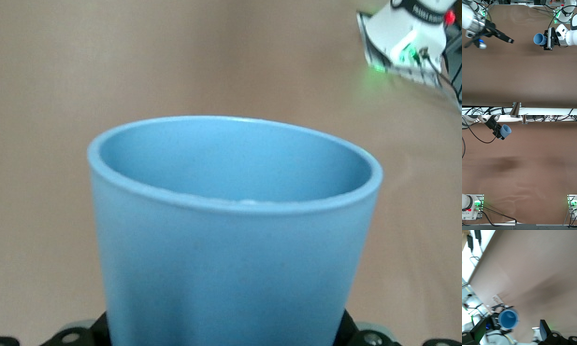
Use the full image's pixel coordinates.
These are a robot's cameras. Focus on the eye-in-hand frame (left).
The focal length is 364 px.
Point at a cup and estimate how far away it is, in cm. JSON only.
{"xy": [233, 246], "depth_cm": 7.3}
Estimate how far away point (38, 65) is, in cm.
54.1
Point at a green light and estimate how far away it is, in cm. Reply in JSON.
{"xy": [407, 50], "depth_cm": 88.8}
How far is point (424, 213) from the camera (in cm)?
68.3
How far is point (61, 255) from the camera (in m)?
0.43
